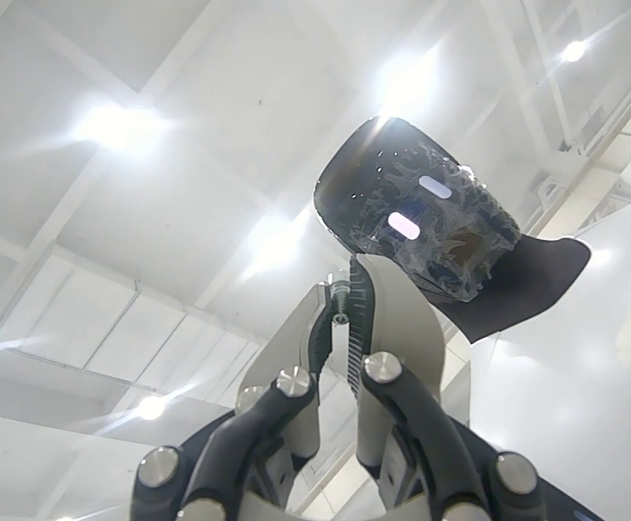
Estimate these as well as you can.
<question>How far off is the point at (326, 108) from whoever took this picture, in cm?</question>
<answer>272.8 cm.</answer>
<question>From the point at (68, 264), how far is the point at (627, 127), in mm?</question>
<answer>5212 mm.</answer>
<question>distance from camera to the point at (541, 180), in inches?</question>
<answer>156.5 in.</answer>
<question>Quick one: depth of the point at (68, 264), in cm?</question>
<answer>240.5 cm.</answer>
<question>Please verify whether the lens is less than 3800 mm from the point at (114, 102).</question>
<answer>Yep.</answer>
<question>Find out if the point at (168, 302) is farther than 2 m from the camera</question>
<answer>Yep.</answer>
